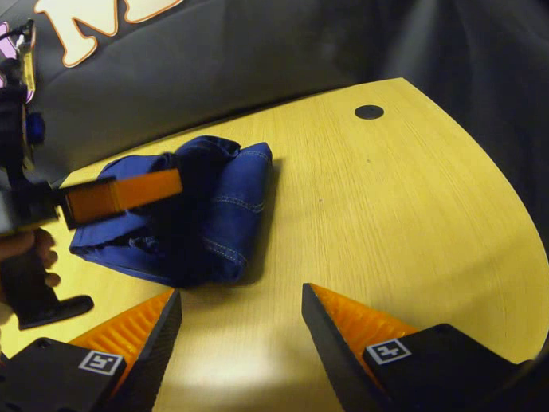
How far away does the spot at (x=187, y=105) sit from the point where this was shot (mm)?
505 mm, roughly.
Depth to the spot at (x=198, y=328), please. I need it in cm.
The camera is 25.0 cm from the spot at (x=198, y=328).
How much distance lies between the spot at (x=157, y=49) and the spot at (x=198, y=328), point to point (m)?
It comes to 0.544 m.
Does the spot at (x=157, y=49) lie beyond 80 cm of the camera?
No.
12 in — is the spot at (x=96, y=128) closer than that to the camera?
No.
